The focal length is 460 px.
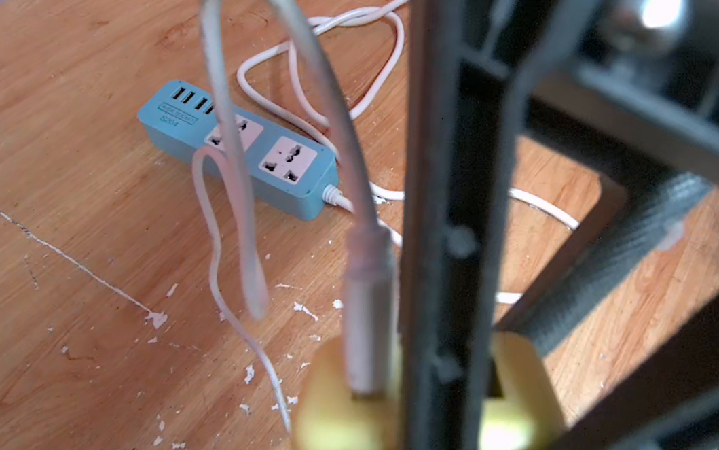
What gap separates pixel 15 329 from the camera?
13.66 inches

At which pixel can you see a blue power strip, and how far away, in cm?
(262,155), 37.3 cm

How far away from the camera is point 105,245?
1.230 ft

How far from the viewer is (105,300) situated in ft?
1.161

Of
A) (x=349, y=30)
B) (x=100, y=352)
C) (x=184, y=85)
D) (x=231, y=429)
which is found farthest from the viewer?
(x=349, y=30)

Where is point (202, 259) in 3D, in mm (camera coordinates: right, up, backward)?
(-114, -24, -366)

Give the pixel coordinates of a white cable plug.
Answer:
(368, 321)

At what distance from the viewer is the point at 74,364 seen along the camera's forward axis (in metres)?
0.333

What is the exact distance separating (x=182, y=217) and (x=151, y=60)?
0.175 meters

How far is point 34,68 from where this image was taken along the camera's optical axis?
46.7 centimetres

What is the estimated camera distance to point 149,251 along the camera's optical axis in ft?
1.216

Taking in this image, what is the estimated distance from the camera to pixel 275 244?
0.369m

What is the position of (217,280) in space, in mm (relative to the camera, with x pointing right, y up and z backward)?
(-101, -38, -356)

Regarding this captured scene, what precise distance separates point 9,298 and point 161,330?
10.9cm

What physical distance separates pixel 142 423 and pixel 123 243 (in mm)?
129

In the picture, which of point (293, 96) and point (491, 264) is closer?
point (491, 264)

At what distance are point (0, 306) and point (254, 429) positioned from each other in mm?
198

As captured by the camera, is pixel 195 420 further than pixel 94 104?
No

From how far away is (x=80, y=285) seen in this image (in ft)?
1.182
